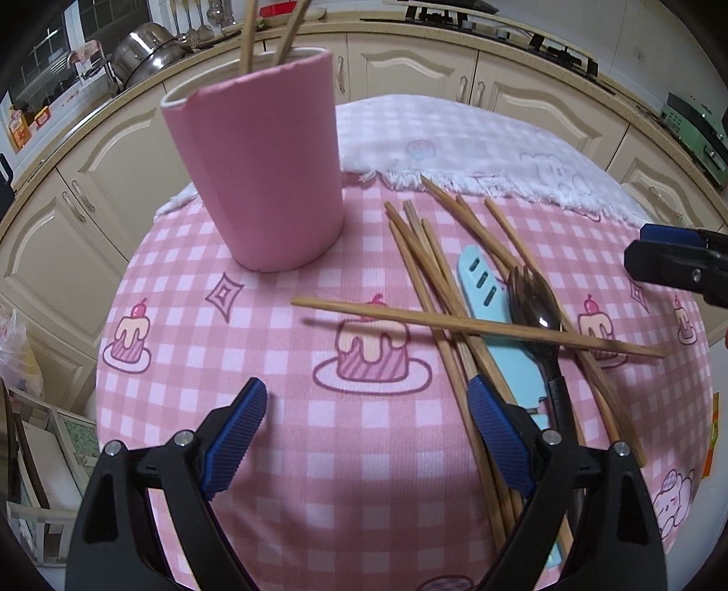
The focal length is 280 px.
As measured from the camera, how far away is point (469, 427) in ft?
0.368

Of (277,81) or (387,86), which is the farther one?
(387,86)

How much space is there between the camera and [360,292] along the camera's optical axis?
5.87 inches

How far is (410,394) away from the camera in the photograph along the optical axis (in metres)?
0.123

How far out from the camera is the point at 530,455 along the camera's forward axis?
64 millimetres

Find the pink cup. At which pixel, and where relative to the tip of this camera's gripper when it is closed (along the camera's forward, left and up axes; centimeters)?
(260, 177), offset (-3.0, 4.4, 8.7)

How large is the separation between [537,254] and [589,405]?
10.4 centimetres

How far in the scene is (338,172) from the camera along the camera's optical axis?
0.140 m

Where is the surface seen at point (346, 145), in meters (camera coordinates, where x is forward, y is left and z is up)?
(0.219, 0.018, 0.140)

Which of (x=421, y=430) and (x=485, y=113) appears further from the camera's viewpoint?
(x=485, y=113)

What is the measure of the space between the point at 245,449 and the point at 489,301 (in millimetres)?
134

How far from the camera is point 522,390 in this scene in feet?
0.378

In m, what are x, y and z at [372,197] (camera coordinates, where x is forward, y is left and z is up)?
(0.186, -0.004, 0.075)

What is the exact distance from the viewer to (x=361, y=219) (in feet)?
0.574

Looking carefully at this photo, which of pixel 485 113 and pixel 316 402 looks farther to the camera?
pixel 485 113

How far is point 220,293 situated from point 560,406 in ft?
0.637

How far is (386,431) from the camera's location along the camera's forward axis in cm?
11.5

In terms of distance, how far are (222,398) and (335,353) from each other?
0.062m
